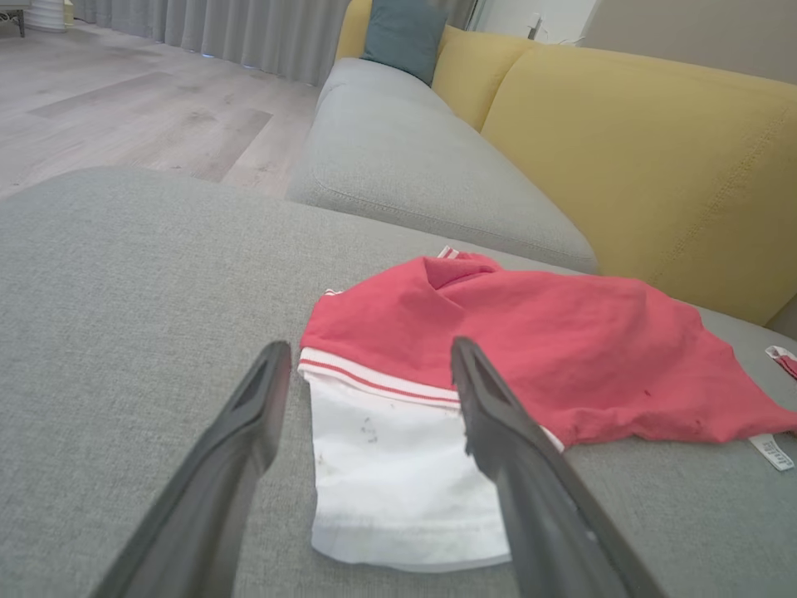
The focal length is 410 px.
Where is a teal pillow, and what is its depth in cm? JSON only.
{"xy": [407, 23], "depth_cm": 235.5}
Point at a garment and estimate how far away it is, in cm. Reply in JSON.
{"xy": [618, 370], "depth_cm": 27.7}
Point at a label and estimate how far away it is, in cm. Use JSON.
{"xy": [761, 441], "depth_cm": 30.1}
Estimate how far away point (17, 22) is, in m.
2.319
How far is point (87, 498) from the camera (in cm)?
16.2
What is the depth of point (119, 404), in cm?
19.6
